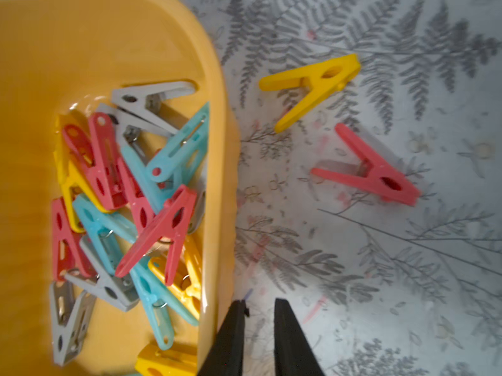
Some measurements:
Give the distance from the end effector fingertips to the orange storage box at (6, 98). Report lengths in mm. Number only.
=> 183
